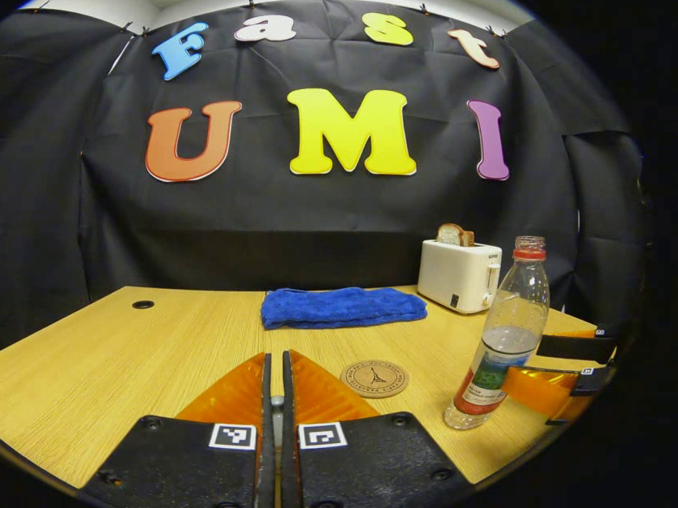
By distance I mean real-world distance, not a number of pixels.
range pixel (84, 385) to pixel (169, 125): 0.779 m
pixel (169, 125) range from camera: 0.560 m
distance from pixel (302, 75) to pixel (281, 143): 0.276 m
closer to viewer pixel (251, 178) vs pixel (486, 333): pixel (486, 333)
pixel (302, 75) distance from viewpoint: 0.596 m
